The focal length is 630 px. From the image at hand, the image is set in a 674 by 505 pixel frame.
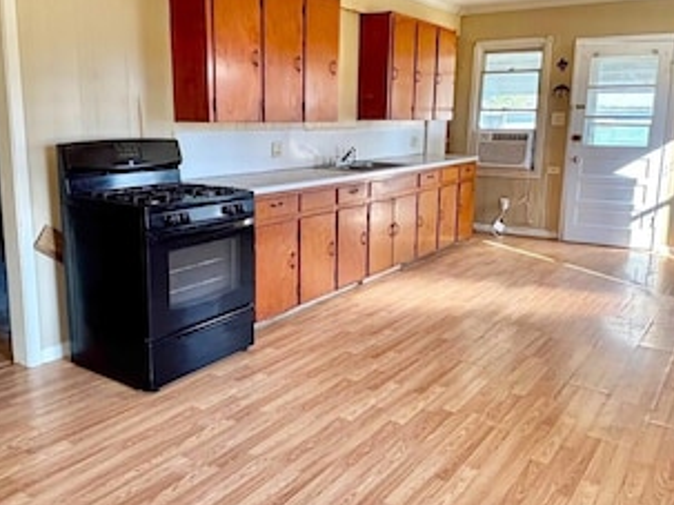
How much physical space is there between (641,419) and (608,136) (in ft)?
13.9

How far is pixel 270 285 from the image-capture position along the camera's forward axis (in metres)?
3.98

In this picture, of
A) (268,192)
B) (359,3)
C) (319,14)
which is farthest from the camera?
(359,3)

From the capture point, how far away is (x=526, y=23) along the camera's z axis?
6812 mm

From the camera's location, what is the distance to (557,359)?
3.69m

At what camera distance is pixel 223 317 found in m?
3.49

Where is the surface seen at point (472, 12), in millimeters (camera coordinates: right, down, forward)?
(1511, -2729, 7114)

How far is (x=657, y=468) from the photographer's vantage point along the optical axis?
260cm

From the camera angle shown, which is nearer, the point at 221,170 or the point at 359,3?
the point at 221,170

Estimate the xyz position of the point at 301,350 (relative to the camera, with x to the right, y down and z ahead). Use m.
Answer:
(-0.22, 0.56, 3.72)

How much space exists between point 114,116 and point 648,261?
16.2 ft

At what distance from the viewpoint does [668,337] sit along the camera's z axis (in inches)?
161

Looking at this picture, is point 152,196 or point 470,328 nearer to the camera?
point 152,196

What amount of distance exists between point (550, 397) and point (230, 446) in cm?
160

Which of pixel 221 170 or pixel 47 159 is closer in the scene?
pixel 47 159

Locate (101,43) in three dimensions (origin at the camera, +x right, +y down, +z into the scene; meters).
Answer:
(-1.33, -1.18, 3.43)

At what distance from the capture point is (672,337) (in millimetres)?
4082

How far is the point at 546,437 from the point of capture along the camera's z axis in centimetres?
283

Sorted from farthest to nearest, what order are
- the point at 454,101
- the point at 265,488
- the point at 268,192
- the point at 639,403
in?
the point at 454,101 → the point at 268,192 → the point at 639,403 → the point at 265,488

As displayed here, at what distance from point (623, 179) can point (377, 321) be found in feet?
12.1

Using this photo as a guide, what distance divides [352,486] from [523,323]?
224 centimetres

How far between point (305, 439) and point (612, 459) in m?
1.25

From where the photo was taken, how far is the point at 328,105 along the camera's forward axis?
4.81 meters
